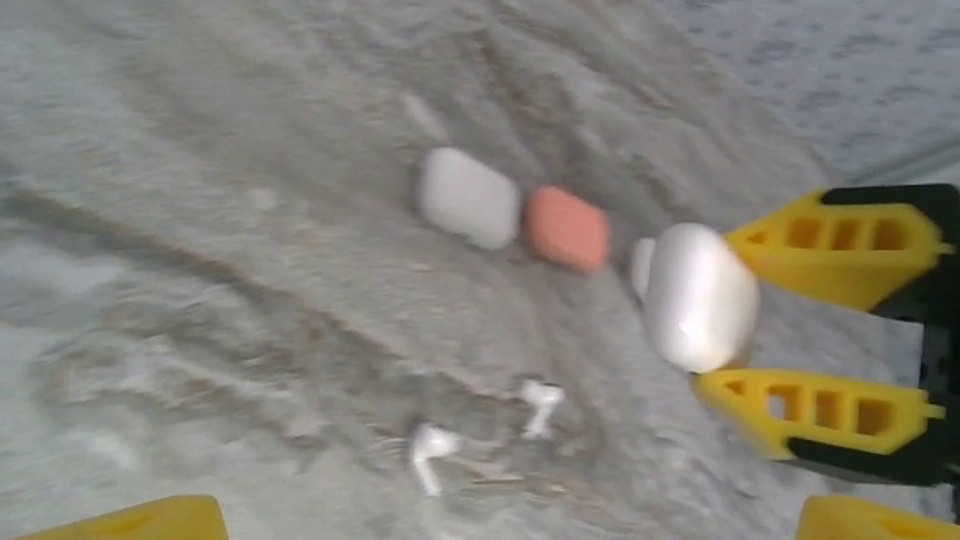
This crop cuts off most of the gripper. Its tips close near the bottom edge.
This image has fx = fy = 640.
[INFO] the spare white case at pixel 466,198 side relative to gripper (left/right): left
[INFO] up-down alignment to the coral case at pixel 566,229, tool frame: 6.3 cm down
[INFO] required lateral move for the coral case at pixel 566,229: right
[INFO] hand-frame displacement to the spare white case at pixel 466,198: 1.7 cm to the left; 3.2 cm down; 24.9 cm forward
